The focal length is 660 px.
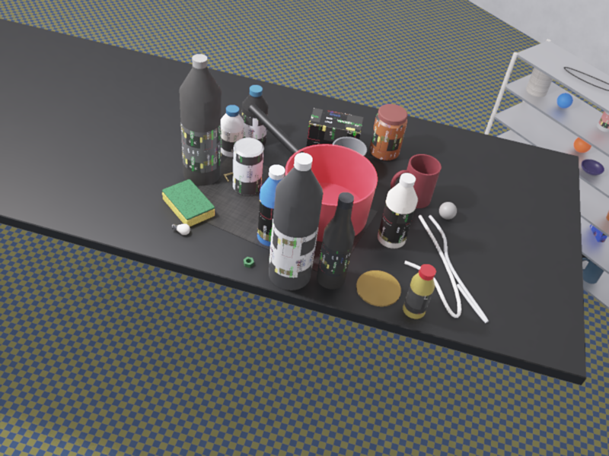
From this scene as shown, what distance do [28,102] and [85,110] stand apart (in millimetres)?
147

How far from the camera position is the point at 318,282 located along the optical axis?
1.372m

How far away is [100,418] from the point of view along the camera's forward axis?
2.057 metres

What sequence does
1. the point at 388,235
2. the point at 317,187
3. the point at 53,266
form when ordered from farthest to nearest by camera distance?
the point at 53,266 → the point at 388,235 → the point at 317,187

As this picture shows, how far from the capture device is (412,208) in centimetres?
138.7

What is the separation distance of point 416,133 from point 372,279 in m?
0.544

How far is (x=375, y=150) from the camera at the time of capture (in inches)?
65.29

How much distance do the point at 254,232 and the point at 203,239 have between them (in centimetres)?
11.1

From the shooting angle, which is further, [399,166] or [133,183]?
[399,166]

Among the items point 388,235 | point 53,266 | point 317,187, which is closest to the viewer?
point 317,187

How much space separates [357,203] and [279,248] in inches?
8.42

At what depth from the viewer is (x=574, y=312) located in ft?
4.537

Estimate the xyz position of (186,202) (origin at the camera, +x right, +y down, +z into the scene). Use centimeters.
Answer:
(-26.0, -5.6, 145.9)

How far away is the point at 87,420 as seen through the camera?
204.8 cm

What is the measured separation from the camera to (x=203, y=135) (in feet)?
4.724

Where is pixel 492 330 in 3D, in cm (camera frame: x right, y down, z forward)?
(37.7, 20.5, 133.1)

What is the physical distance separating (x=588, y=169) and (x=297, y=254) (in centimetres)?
161.4

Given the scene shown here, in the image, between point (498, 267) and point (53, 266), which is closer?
point (498, 267)

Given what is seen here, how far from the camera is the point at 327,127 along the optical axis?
1616mm

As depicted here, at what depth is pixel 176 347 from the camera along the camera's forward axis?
7.417 ft

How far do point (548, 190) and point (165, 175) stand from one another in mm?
938

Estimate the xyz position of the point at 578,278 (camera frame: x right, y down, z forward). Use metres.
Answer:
(0.598, 0.111, 1.452)
